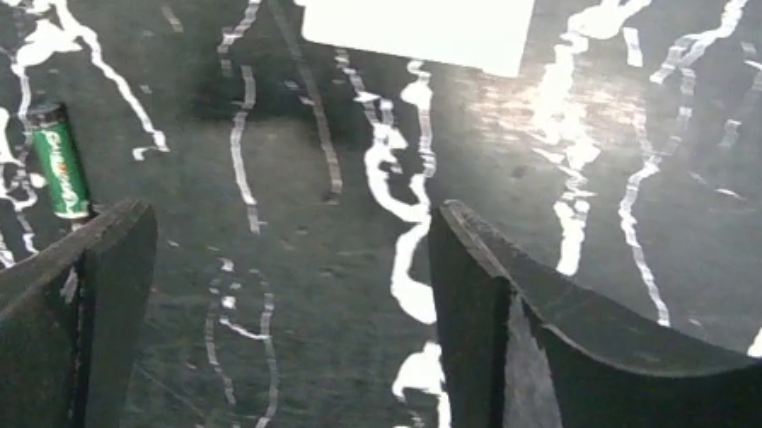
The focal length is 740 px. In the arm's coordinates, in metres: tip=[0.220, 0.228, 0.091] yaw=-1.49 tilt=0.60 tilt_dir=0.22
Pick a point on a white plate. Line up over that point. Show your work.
White plate: pixel (420, 16)
Where the gripper would land: (321, 116)
Error right in the picture ≈ 0.029 m
Error up in the picture ≈ 0.031 m
Picture right, in the arm's axes = (cos(yaw), sin(yaw)) = (cos(-1.49), sin(-1.49)) = (0.081, -0.997)
Picture up, in the arm's axes = (-sin(yaw), cos(yaw)) = (0.997, 0.081)
Move = error right · picture right + error up · picture up = 0.029 · (0.081, -0.997) + 0.031 · (0.997, 0.081) = (0.033, -0.026) m
Goal = tip + move = (0.220, 0.228) + (0.033, -0.026) = (0.253, 0.202) m
Length of the move = √(0.033² + (-0.026)²) = 0.042 m
Lined up before moving (within 0.02 m)? 0.042 ≥ 0.02, so no
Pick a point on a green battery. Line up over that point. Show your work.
Green battery: pixel (58, 161)
Where the gripper would land: (321, 116)
Error right in the picture ≈ -0.082 m
Error up in the picture ≈ -0.014 m
Picture right, in the arm's axes = (cos(yaw), sin(yaw)) = (cos(-1.49), sin(-1.49)) = (0.081, -0.997)
Picture up, in the arm's axes = (-sin(yaw), cos(yaw)) = (0.997, 0.081)
Move = error right · picture right + error up · picture up = -0.082 · (0.081, -0.997) + (-0.014) · (0.997, 0.081) = (-0.021, 0.081) m
Goal = tip + move = (0.220, 0.228) + (-0.021, 0.081) = (0.199, 0.309) m
Length of the move = √((-0.021)² + 0.081²) = 0.084 m
Lined up before moving (within 0.02 m)? 0.084 ≥ 0.02, so no
